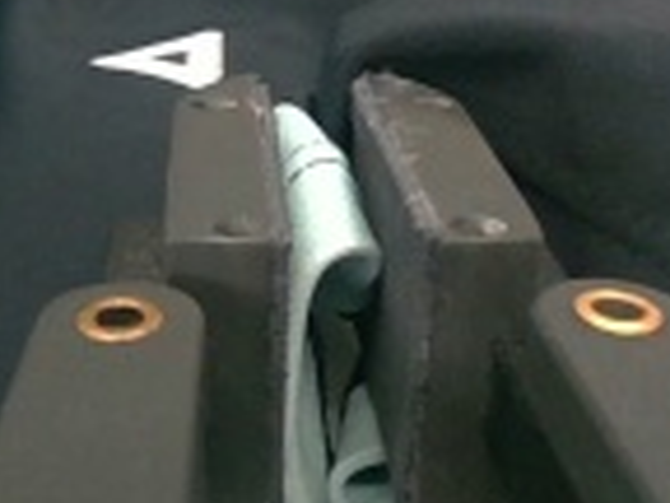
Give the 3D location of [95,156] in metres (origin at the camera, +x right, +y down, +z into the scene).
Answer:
(-0.039, -0.016, 0.161)

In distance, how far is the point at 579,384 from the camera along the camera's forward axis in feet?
0.23

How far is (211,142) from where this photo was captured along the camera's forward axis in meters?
0.10

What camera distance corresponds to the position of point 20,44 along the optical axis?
0.585 ft

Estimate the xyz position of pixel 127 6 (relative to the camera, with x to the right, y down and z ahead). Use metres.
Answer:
(-0.040, -0.047, 0.189)

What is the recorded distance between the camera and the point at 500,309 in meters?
0.09

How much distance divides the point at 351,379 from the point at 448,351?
0.074 feet

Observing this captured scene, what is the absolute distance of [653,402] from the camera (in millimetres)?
68

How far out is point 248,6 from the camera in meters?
0.19

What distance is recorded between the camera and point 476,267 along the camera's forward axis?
8.4 centimetres

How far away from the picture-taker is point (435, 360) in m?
0.09

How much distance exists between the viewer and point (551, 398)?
7.4 centimetres

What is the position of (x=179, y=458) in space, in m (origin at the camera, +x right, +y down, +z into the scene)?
(-0.010, 0.013, 0.062)

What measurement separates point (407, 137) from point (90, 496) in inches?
2.12
